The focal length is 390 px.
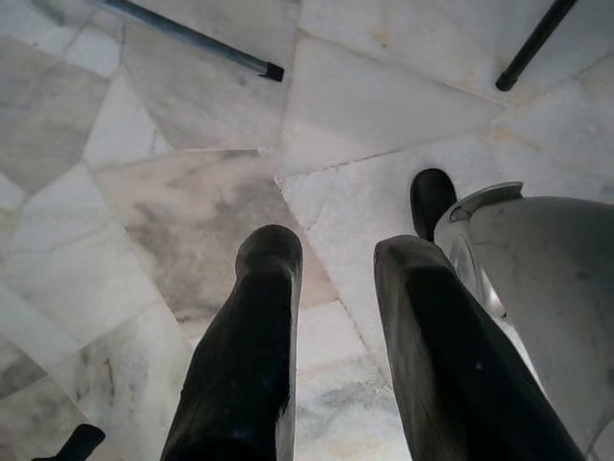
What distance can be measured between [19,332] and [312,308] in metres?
0.658

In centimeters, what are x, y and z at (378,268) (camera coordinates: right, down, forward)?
(1.8, 1.0, 10.1)

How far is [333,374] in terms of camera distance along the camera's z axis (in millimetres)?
689

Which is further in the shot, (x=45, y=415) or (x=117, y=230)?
(x=45, y=415)

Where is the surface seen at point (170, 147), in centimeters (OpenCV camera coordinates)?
(-23.9, -14.4, 67.7)

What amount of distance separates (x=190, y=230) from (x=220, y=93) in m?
0.239

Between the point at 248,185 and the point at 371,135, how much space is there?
8.56 inches

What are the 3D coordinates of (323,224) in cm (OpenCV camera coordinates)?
(2.5, -1.0, 64.9)

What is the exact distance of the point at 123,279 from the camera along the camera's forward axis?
748mm

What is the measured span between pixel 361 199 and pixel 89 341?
2.041 ft

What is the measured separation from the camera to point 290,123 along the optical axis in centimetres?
63.1

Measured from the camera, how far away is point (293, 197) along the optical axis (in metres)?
0.651

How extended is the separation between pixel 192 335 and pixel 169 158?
327mm

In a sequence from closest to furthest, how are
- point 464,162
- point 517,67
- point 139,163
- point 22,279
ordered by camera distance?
point 517,67 → point 464,162 → point 139,163 → point 22,279

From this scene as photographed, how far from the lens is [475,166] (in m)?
0.594

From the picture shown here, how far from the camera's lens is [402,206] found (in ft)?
2.036

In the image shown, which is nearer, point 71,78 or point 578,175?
point 578,175

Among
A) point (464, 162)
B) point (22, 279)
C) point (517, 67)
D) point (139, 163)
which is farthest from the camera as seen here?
point (22, 279)

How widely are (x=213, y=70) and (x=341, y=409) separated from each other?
2.037 feet

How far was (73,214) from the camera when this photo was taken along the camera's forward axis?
74.6 cm

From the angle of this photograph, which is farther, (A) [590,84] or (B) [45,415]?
(B) [45,415]

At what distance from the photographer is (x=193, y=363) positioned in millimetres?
63

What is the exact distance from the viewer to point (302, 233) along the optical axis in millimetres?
659
